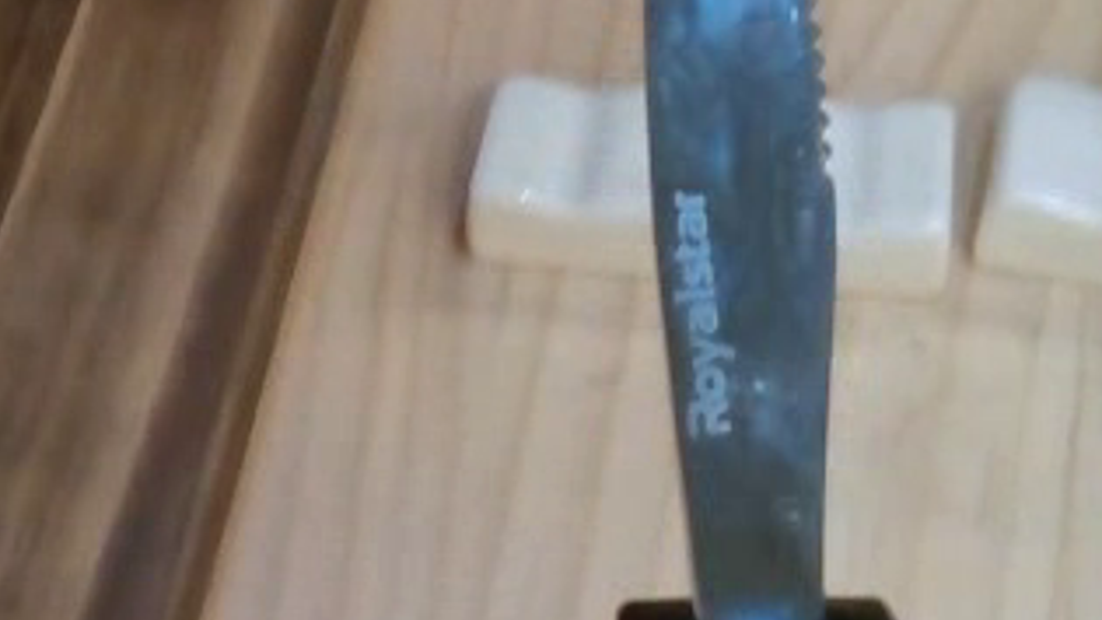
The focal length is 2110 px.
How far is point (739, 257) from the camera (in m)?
0.175
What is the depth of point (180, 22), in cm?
39.0
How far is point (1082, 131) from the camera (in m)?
0.464
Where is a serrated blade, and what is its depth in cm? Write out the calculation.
Position in the image: (739, 155)
Endpoints: (653, 167), (824, 153)
Size in the image = √((824 - 653)² + (167 - 153)²) = 172 px
Actual size ≈ 1.4 cm
Distance from the camera = focal length · actual size / size in the image = 2110 · 1.4 / 172 = 17.2 cm
